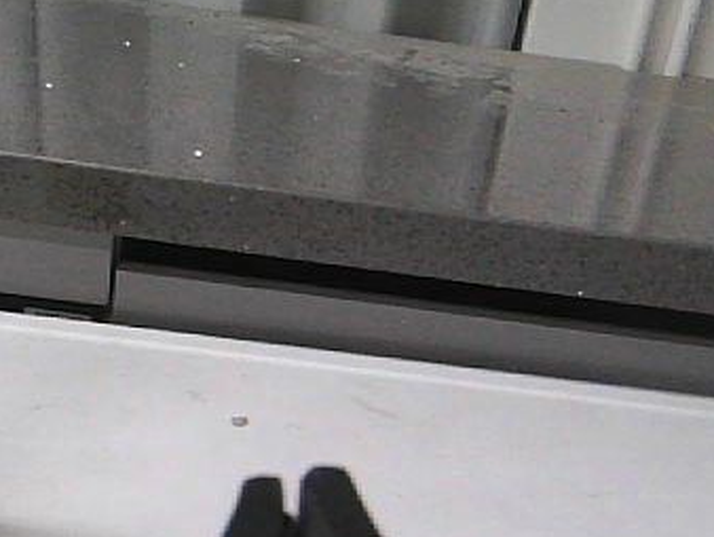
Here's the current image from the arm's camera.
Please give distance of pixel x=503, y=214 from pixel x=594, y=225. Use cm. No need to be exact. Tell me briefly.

Looks like 5 cm.

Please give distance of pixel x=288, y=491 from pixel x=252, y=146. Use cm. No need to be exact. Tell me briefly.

Looks like 27 cm.

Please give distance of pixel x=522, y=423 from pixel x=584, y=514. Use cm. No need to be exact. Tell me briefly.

Looks like 8 cm.

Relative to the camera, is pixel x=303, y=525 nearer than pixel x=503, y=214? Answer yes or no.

yes

